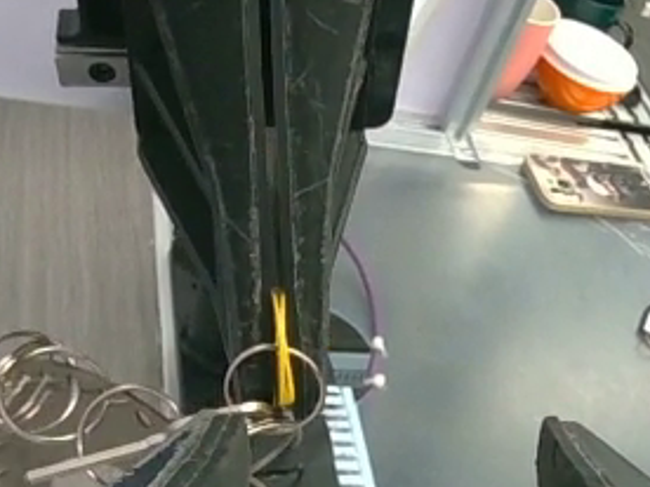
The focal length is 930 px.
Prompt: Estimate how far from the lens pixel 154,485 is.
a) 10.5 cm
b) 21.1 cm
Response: a

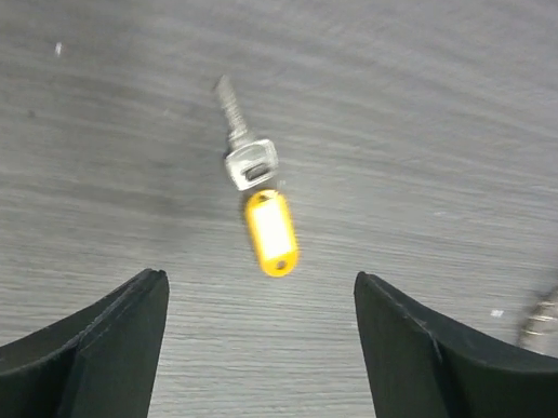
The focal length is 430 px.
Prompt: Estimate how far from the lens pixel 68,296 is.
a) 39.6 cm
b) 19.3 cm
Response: b

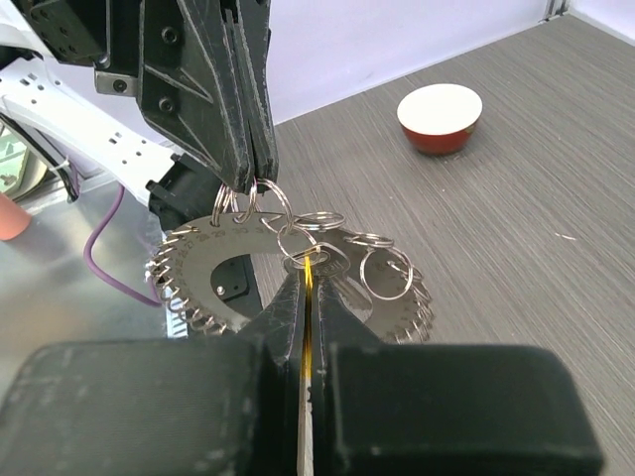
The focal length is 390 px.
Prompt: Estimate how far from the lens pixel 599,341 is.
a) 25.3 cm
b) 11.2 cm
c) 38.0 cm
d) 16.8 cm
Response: c

